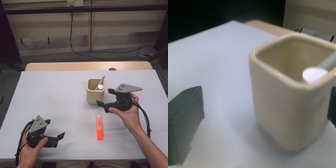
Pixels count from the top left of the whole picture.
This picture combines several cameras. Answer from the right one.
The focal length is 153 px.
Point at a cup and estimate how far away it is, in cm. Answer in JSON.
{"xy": [285, 105], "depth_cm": 12.9}
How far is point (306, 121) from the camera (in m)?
0.137
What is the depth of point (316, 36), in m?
1.623
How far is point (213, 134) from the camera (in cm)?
20.9
